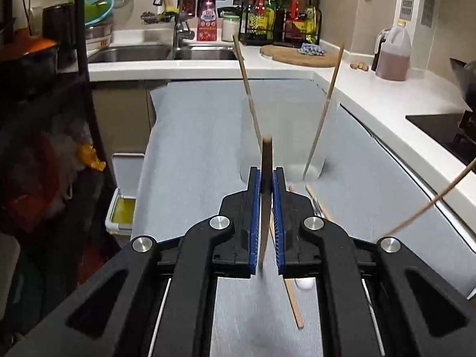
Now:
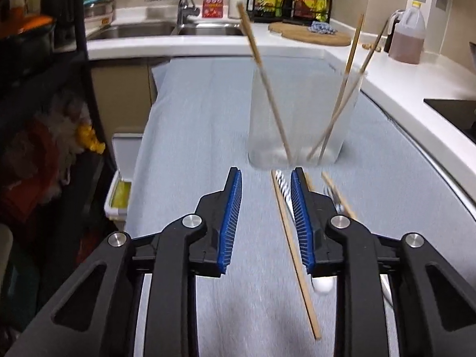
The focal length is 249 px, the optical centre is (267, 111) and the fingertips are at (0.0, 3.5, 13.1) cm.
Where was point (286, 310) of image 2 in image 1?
[272, 309]
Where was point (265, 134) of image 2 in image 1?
[256, 152]
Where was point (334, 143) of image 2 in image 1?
[317, 160]
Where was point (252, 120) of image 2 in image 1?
[244, 139]
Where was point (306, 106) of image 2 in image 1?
[290, 127]
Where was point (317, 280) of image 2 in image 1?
[298, 280]
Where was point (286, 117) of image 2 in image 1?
[274, 136]
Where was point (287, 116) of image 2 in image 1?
[275, 135]
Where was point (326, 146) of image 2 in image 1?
[310, 162]
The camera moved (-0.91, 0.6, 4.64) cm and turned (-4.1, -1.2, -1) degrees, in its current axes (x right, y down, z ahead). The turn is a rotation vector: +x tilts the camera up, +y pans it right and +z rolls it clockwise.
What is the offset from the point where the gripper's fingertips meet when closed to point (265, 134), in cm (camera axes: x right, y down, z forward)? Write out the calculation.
Match in image 1: (256, 152)
Lens distortion: small
Corrected for the turn = (256, 152) rotated by (4.1, 1.2, 1) degrees = (261, 134)
Parallax in x = 261 − 265 = -4 px, too small to triangulate
Estimated depth ≈ 33.9 cm
Right of the camera = (x − centre x) × depth / focal length = (265 − 267) × 33.9 / 249 = -0.3 cm
Down from the camera = (y − centre y) × depth / focal length = (134 − 111) × 33.9 / 249 = 3.1 cm
From the fingertips = (right, down, depth) − fingertips = (-0.3, 3.1, 33.9) − (0.0, 3.5, 13.1) = (-0.3, -0.4, 20.8) cm
Between the fingers? no
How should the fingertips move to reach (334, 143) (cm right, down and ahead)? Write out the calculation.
Match in image 1: (317, 160)
Lens distortion: small
Corrected for the turn = (317, 160) rotated by (4.1, 1.2, 1) degrees = (321, 143)
Parallax in x = 321 − 334 = -13 px
Pixels from centre = 321 − 267 = 54 px
Depth = (focal length × move right − pixels from centre × move ahead) / parallax = (249 × (-0.91) − 54 × 4.64) / (-13) = (-226.59 − 250.56) / (-13) = -477.15 / (-13) = 36.7 cm
Right of the camera ≈ 10.2 cm
Down from the camera ≈ 4.9 cm
From the fingertips = (right, down, depth) − fingertips = (10.2, 4.9, 36.7) − (0.0, 3.5, 13.1) = (10.2, 1.4, 23.6) cm
Between the fingers? no
